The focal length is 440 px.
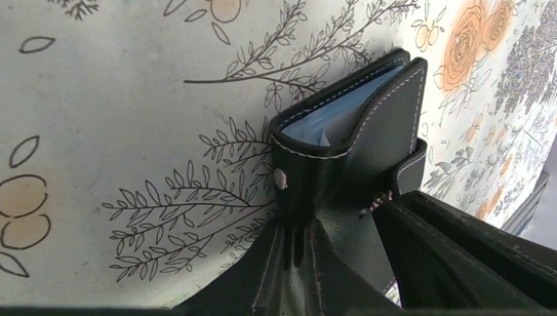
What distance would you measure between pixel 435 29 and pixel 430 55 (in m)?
0.012

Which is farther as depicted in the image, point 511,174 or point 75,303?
point 511,174

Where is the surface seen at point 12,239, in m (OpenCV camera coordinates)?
(-0.051, 0.016, 0.087)

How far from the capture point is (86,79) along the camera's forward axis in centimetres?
8.5

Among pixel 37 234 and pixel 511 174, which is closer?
pixel 37 234

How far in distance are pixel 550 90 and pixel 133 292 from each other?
0.422m

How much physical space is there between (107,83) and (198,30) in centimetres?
2.3

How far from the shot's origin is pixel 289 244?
0.440 ft

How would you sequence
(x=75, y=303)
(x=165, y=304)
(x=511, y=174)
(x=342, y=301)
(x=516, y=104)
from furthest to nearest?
(x=511, y=174), (x=516, y=104), (x=165, y=304), (x=75, y=303), (x=342, y=301)

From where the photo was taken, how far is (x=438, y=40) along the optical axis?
0.617 feet

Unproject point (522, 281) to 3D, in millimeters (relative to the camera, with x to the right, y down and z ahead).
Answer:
(70, 35, 121)

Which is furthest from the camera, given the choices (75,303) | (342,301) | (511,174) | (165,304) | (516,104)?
(511,174)

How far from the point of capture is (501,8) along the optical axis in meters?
0.227

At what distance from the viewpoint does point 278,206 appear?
13.6 centimetres

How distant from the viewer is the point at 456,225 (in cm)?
14.2

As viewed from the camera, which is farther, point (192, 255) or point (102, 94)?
point (192, 255)

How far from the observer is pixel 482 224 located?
142 mm

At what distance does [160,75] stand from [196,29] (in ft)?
0.043

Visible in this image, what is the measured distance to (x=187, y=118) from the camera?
10.6 centimetres

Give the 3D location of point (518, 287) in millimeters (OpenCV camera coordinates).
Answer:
(69, 37, 122)

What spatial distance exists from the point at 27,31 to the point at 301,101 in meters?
0.077

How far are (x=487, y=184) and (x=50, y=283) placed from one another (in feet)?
1.122

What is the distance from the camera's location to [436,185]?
260mm
